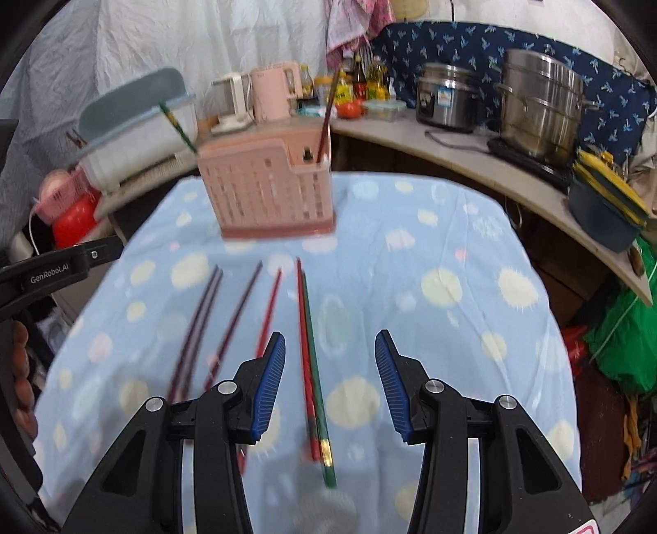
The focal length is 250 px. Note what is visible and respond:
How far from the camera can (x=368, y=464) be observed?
0.162m

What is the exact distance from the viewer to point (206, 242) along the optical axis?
1.240 feet

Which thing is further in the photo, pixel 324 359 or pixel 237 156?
pixel 237 156

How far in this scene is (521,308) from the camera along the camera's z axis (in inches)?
9.44

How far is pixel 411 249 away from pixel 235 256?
0.805 ft

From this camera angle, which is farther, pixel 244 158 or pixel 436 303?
pixel 244 158

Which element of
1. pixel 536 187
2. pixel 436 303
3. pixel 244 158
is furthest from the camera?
pixel 536 187

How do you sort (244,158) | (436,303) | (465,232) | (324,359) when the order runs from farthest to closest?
1. (465,232)
2. (244,158)
3. (436,303)
4. (324,359)

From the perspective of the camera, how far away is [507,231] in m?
0.334

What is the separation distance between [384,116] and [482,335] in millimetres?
886

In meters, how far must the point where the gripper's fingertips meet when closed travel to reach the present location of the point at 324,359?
0.114

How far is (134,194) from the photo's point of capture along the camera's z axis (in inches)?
19.11

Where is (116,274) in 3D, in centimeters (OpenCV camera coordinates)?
(-38.7, -0.4, 34.1)

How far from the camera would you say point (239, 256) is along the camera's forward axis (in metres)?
0.347

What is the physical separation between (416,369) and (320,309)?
0.193 metres

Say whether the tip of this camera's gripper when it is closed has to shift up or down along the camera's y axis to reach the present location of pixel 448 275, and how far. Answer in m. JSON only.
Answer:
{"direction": "up", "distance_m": 0.038}

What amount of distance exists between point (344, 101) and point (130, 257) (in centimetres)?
98.1

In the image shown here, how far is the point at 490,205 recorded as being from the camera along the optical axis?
0.388 meters

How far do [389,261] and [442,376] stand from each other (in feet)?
0.521

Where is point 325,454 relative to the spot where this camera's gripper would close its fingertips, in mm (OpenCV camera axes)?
(-5, 107, 39)

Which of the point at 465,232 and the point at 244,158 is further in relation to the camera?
the point at 465,232

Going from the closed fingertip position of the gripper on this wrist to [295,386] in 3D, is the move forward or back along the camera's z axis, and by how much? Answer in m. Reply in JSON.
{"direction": "forward", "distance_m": 0.088}

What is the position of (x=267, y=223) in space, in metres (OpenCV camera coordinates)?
(-0.091, -0.077, 0.358)

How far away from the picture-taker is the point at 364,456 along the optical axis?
167 mm

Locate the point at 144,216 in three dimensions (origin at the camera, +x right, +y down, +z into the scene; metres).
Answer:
(-0.534, -0.172, 0.577)

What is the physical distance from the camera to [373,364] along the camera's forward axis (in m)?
0.227

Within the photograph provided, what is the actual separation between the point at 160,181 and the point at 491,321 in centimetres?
74.2
